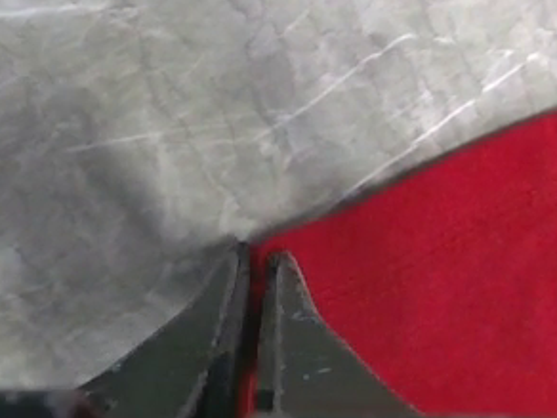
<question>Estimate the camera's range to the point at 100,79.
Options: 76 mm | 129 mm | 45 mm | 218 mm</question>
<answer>129 mm</answer>
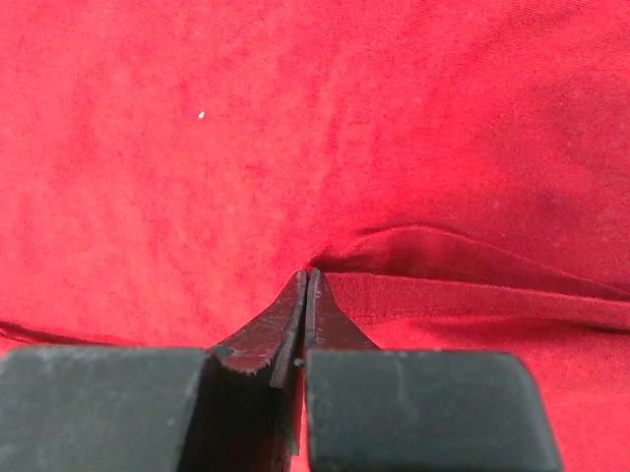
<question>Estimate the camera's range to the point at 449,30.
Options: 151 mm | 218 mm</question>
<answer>151 mm</answer>
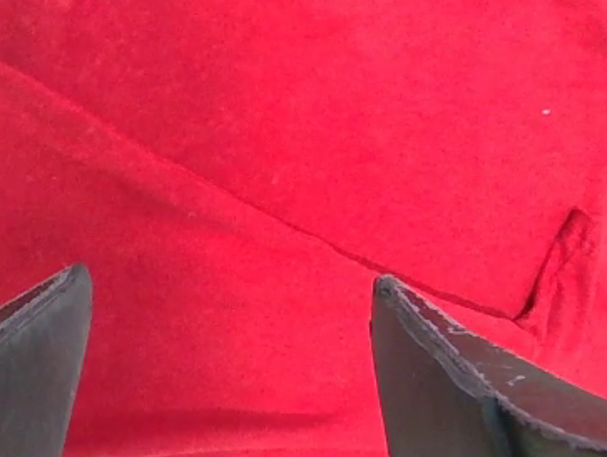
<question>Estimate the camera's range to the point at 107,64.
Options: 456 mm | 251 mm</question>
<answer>251 mm</answer>
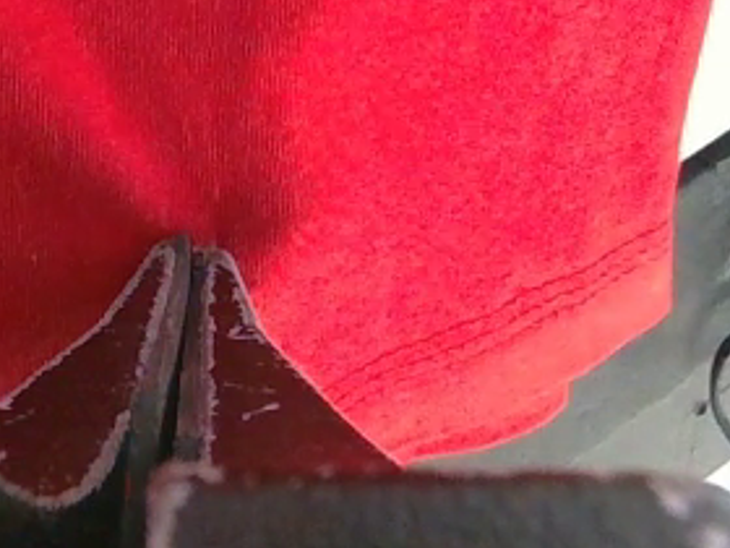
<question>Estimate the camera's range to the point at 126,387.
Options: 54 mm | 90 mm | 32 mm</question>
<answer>90 mm</answer>
